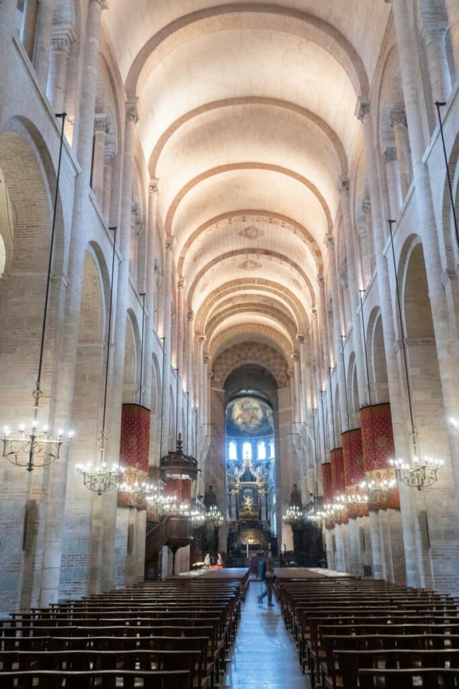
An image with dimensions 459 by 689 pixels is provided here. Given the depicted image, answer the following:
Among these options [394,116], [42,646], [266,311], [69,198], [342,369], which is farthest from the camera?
[266,311]

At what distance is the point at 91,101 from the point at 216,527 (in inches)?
1502

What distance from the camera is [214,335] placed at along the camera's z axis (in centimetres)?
4888

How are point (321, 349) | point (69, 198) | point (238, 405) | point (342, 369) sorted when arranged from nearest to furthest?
1. point (69, 198)
2. point (342, 369)
3. point (321, 349)
4. point (238, 405)

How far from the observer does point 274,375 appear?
51219mm

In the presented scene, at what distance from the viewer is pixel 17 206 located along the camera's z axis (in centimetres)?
1180

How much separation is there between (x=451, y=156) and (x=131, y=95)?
1173cm

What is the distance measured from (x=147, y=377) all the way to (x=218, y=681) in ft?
44.3

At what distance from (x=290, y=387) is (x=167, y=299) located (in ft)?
81.7

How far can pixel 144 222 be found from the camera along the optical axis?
22906 mm

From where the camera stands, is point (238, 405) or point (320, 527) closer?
point (320, 527)

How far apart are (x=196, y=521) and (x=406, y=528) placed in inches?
804

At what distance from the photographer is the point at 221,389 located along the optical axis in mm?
50906

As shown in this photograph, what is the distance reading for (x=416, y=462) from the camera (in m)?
14.0

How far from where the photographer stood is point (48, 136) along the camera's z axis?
37.8 ft

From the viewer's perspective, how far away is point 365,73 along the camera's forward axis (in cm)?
1988

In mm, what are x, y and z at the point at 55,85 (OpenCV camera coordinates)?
(-3960, -5894, 13273)

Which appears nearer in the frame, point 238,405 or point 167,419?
point 167,419

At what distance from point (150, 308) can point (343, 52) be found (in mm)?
11299

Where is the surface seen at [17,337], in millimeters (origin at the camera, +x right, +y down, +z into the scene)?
(-4125, -137, 11367)

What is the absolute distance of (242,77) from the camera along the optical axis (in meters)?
23.5

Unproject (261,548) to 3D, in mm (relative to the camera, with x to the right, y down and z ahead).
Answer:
(2713, 17152, 49062)

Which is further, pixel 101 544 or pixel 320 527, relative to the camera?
pixel 320 527
